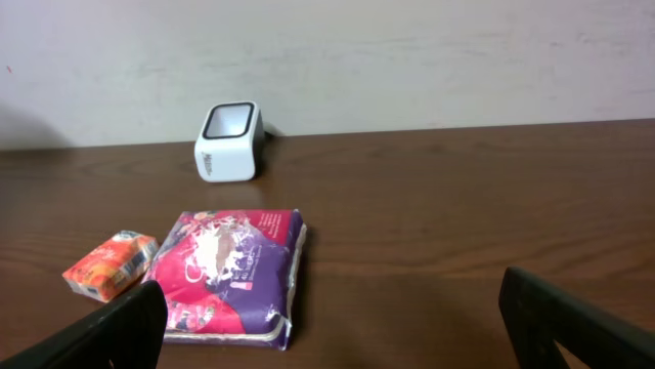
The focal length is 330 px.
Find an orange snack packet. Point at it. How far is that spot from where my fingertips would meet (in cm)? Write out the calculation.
Where the fingertips would meet: pixel (323, 305), depth ≈ 9.5 cm
Orange snack packet: pixel (110, 268), depth ≈ 32.2 cm
Forward = object depth - fingertip depth = 32.2 - 9.5 = 22.7 cm
Right of the fingertips ≈ -21.0 cm
Down from the fingertips ≈ 4.8 cm
Total distance = √(forward² + right² + down²) = √(22.7² + (-21.0)² + 4.8²) = 31.3 cm
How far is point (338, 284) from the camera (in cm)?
31.2
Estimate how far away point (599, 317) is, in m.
0.07
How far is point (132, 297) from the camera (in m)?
0.08
